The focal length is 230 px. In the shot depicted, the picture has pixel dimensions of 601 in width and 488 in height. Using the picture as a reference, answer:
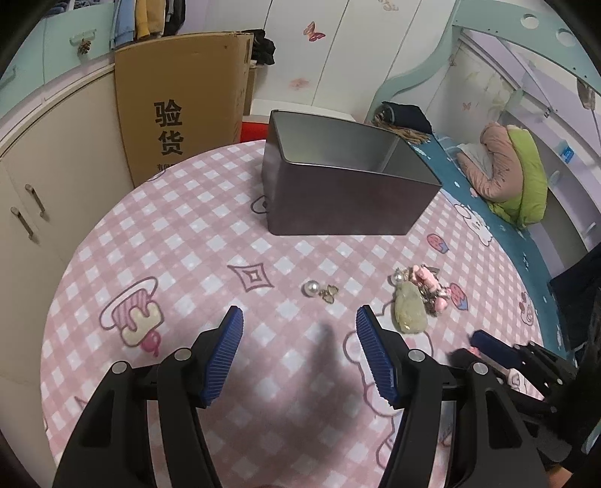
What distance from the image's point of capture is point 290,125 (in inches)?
7.88

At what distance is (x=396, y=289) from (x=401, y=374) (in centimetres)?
12.2

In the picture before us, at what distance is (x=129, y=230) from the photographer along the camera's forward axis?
156 mm

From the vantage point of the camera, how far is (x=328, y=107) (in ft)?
4.309

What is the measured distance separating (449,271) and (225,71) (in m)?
0.747

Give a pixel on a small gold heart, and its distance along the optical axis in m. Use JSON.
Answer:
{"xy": [320, 291], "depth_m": 0.167}

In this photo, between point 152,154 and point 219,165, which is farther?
point 152,154

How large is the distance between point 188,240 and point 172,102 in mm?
708

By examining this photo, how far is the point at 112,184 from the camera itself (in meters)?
0.647

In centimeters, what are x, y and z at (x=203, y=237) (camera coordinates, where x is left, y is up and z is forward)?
(7.7, 1.1, 17.1)

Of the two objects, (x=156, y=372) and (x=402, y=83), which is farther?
(x=402, y=83)

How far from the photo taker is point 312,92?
1.219 metres

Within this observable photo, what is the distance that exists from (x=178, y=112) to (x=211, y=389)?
0.833 meters

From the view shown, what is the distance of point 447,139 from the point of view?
136.0 cm

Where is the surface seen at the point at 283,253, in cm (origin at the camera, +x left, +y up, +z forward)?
(1.4, -0.1, 17.9)

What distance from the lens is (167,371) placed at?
62mm

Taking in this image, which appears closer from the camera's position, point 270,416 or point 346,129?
point 270,416

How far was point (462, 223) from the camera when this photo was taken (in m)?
0.275
